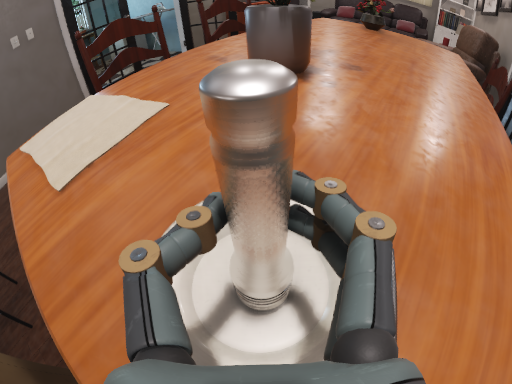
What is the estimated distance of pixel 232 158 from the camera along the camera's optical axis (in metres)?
0.073

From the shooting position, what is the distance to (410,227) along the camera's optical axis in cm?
21.7

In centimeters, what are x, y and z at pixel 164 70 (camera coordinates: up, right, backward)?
(35.5, -26.7, -61.0)

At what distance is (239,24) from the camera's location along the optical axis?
3.768ft

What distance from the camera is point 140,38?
12.374 ft

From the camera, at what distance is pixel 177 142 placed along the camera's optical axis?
1.110 feet

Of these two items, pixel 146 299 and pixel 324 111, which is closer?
pixel 146 299

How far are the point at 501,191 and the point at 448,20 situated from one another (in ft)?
16.791

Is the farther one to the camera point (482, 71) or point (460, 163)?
point (482, 71)

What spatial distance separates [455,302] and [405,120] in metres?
0.323

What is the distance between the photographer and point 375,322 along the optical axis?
44 mm

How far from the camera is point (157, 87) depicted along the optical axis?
0.513m

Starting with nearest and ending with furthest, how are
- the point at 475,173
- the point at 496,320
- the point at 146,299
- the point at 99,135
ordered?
the point at 146,299, the point at 496,320, the point at 475,173, the point at 99,135

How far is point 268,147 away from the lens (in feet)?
0.232

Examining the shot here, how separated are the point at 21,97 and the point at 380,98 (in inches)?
111.92

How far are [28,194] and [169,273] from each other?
1.360 feet

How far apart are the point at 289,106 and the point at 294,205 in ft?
0.209

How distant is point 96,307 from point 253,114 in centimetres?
22.6

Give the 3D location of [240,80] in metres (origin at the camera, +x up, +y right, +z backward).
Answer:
(0.029, -0.004, -0.058)

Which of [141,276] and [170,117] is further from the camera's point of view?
[170,117]

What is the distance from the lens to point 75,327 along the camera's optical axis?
6.17 inches

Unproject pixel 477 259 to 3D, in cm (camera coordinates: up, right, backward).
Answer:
(-7.4, 24.2, -17.8)

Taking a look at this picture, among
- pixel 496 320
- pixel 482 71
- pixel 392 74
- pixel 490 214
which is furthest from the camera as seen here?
pixel 482 71
